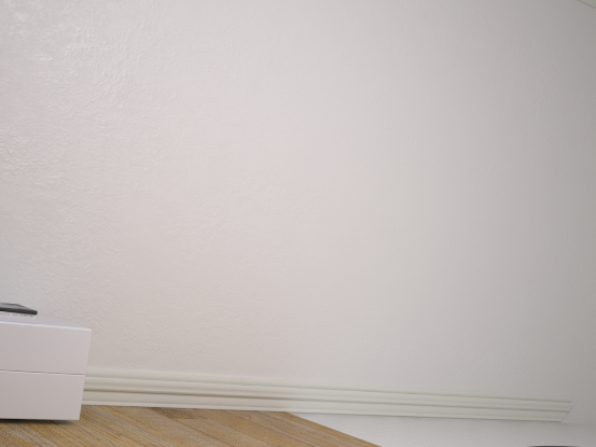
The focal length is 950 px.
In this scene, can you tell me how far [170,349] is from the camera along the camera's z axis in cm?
495

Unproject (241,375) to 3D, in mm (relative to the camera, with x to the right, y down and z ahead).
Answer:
(-305, 829, 5187)

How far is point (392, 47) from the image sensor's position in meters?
5.68

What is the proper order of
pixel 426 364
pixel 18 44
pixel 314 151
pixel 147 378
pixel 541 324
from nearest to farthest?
pixel 18 44 < pixel 147 378 < pixel 314 151 < pixel 426 364 < pixel 541 324

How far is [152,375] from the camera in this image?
16.0 feet

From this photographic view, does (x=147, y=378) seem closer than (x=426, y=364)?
Yes

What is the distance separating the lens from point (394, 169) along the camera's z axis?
5.72 m

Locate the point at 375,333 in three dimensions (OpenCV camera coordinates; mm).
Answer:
(467, 661, 5693)

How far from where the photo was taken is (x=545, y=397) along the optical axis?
655cm

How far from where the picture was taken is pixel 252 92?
516 cm

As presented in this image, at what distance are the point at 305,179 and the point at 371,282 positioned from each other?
77cm

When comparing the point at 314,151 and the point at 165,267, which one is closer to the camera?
the point at 165,267

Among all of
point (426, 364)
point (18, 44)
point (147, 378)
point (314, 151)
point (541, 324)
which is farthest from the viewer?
point (541, 324)

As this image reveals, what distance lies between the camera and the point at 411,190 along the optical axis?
19.0ft

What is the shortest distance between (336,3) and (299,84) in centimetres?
53

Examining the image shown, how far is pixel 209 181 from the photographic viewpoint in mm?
5037

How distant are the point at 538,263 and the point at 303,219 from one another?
197 centimetres

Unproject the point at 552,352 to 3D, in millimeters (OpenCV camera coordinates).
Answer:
(1788, 907, 6589)

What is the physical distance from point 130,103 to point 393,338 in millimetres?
2148

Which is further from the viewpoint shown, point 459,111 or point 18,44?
point 459,111

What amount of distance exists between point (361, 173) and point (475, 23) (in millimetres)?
1306

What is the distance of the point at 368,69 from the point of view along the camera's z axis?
5583mm

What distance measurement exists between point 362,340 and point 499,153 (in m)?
1.59
